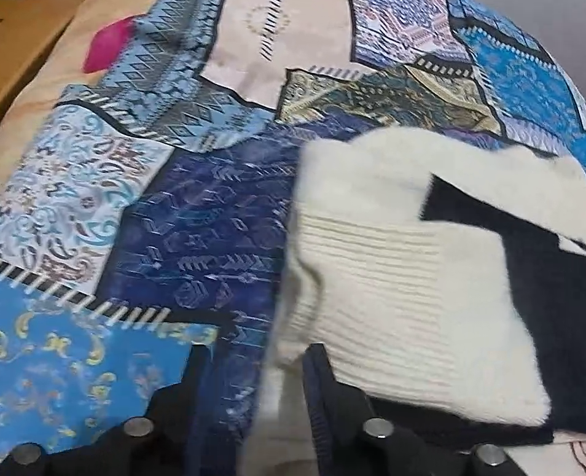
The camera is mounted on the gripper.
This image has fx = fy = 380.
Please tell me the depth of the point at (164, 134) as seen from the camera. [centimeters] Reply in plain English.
The z-distance from the camera to the point at (164, 134) is 27.9 centimeters.

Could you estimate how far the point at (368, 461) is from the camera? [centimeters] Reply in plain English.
The depth of the point at (368, 461) is 7.0 centimeters.

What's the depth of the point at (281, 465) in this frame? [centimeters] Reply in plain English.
The point at (281, 465) has a depth from the camera of 11.7 centimeters.

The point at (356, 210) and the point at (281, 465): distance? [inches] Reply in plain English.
The distance of the point at (356, 210) from the point at (281, 465) is about 4.8 inches.

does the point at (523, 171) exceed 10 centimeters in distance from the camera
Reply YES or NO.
YES

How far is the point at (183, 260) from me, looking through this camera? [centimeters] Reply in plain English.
The estimated depth of the point at (183, 260) from the camera is 19.9 centimeters.

